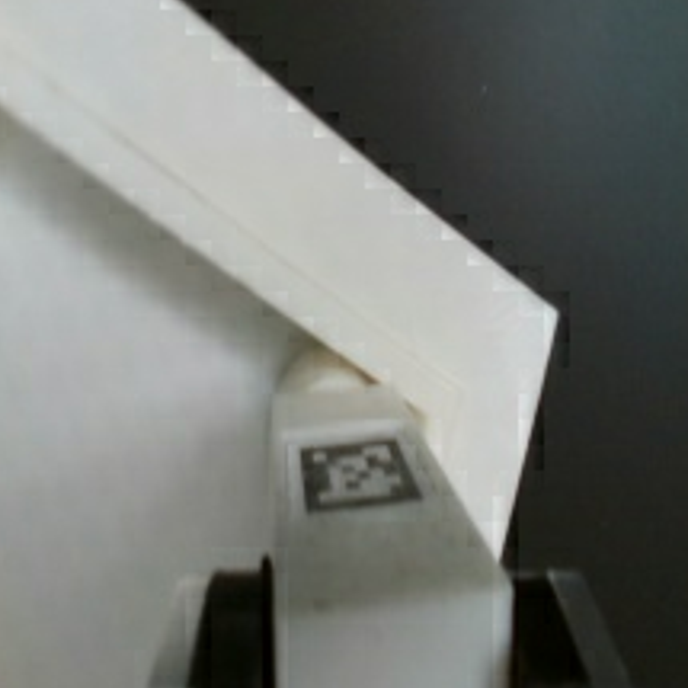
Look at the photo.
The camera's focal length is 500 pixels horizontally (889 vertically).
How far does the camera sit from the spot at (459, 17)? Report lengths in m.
Roughly 0.147 metres.

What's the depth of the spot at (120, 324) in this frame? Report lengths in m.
Roughly 0.140 metres.

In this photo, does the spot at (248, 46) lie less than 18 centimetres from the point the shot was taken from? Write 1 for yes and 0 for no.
1

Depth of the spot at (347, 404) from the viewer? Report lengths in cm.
Roughly 10.9 centimetres.

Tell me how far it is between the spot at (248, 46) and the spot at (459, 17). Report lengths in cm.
Roughly 6.1 centimetres.

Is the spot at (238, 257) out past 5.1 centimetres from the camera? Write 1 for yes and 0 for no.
1

